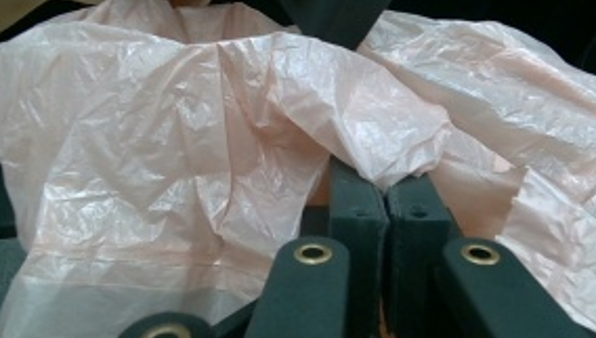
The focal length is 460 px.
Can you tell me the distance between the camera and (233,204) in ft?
0.36

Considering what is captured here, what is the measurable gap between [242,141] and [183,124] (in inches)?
0.60

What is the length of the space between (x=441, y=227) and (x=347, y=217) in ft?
0.05

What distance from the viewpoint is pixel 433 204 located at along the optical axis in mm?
80

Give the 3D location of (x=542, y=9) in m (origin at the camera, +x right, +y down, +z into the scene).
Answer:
(0.829, -0.541, 1.464)

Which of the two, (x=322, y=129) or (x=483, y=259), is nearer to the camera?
(x=483, y=259)

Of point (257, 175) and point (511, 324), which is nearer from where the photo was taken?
point (511, 324)

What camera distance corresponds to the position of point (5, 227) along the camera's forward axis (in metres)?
0.42

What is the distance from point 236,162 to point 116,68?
41 millimetres

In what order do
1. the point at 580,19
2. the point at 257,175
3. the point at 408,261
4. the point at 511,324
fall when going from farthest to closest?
the point at 580,19 > the point at 257,175 > the point at 408,261 > the point at 511,324

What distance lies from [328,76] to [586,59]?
5.732 ft

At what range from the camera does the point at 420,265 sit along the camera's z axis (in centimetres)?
7.7

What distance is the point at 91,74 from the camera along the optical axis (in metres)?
0.12

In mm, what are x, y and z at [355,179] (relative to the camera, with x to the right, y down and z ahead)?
(11, 2, 89)

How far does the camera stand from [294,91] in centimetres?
9.3

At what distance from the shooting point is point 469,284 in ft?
0.21

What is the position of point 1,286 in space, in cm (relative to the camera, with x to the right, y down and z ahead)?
(-67.4, 26.6, 109.4)

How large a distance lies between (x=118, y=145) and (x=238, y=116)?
0.03m

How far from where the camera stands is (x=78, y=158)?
0.12 m

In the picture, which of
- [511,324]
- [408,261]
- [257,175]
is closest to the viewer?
[511,324]

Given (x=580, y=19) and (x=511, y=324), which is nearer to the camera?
(x=511, y=324)

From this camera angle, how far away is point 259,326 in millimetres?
58
